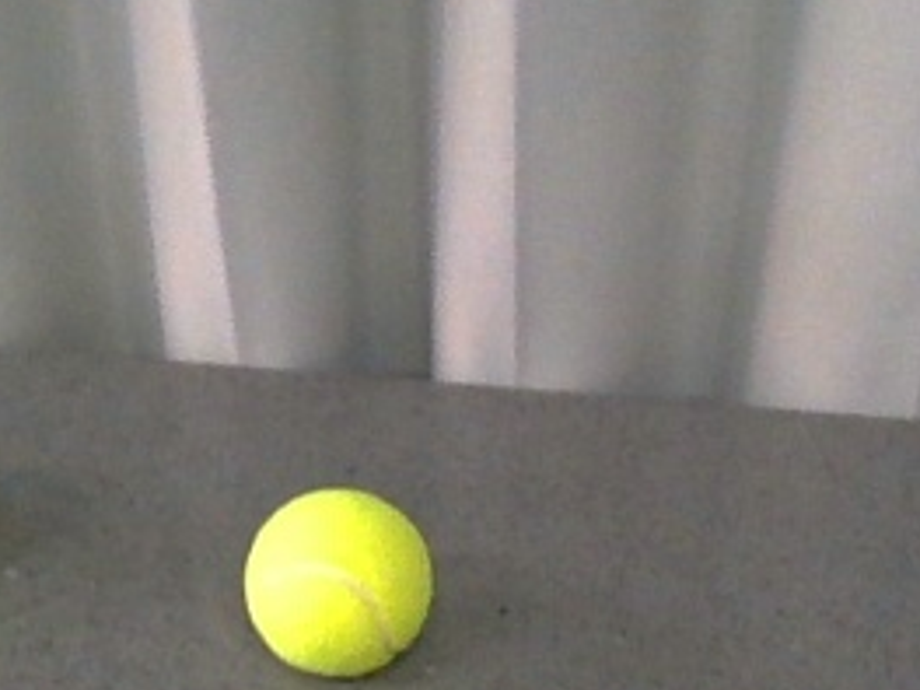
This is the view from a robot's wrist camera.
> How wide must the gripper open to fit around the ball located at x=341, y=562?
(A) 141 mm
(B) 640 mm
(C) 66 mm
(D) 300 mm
C
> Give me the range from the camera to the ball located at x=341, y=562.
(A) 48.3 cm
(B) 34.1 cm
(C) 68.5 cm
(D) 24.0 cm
A
